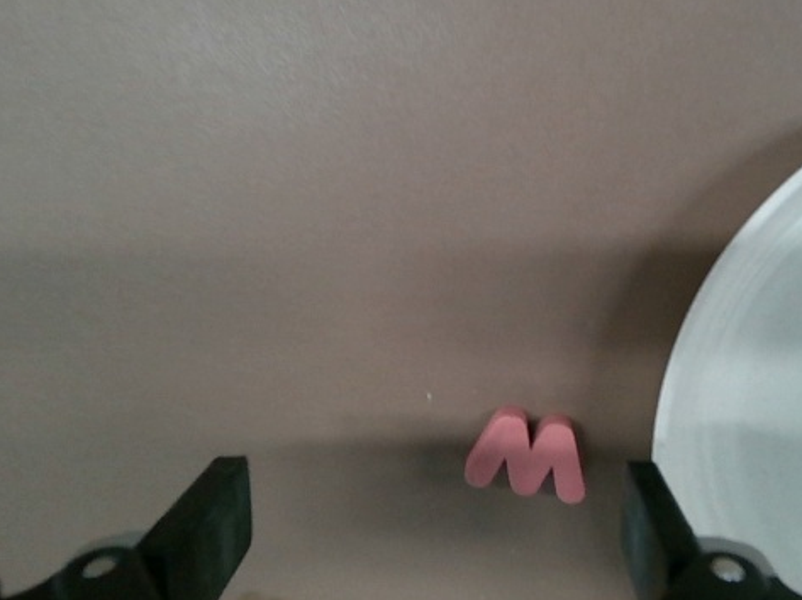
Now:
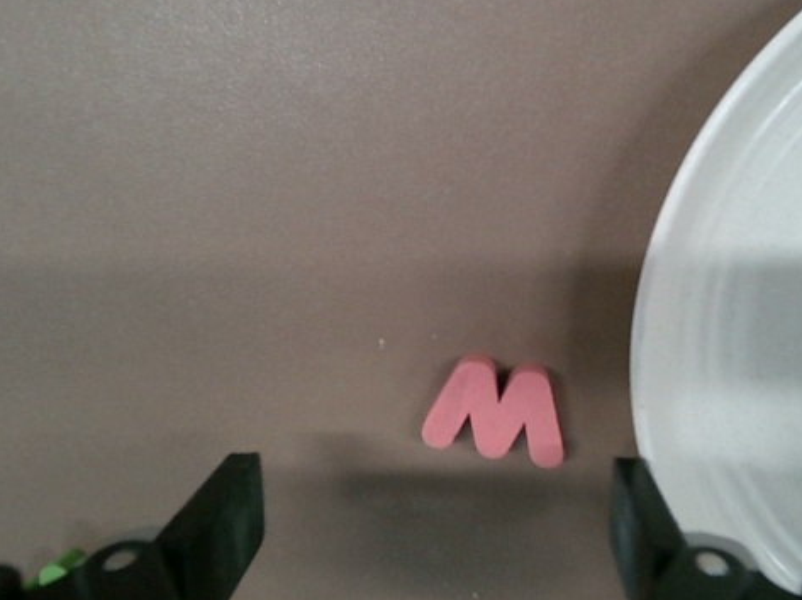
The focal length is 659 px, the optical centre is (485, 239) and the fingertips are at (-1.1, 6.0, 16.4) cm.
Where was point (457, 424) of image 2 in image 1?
[494, 467]
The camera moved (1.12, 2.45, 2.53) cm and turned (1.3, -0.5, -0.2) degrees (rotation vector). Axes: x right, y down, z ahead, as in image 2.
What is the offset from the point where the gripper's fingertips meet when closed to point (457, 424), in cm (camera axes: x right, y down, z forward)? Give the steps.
In image 1: (494, 467)
Lens distortion: small
Without the rotation = (494, 467) rotated by (-1.3, 0.5, 0.2) degrees = (499, 484)
Parallax in y = 484 − 424 = 60 px
Pixels from centre = 484 − 239 = 245 px
Depth = (focal length × move down − pixels from centre × move ahead) ÷ parallax = (659 × 2.45 − 245 × 2.53) ÷ 60 = (1614.55 − 619.85) ÷ 60 = 994.7 ÷ 60 = 16.6 cm
Right of the camera = (x − centre x) × depth ÷ focal length = (457 − 485) × 16.6 ÷ 659 = -0.7 cm
Down from the camera = (y − centre y) × depth ÷ focal length = (424 − 239) × 16.6 ÷ 659 = 4.7 cm
Offset = (right, down, depth) − fingertips = (-0.7, 4.7, 16.6) − (-1.1, 6.0, 16.4) = (0.4, -1.3, 0.2) cm
Between the fingers? maybe
